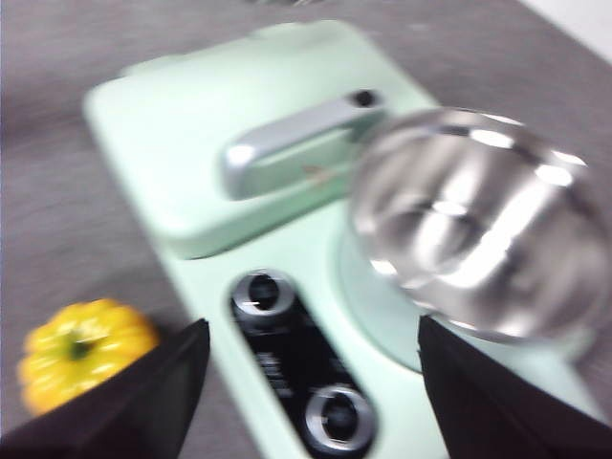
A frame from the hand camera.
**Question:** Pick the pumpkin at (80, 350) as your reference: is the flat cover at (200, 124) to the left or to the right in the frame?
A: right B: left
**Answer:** A

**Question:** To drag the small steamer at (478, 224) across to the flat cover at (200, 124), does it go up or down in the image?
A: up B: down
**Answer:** A

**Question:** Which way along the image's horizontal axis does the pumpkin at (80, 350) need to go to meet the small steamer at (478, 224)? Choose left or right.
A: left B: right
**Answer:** B

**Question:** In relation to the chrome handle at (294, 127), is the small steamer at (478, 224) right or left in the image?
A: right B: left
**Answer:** A

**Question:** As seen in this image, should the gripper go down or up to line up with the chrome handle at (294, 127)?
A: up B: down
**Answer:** A

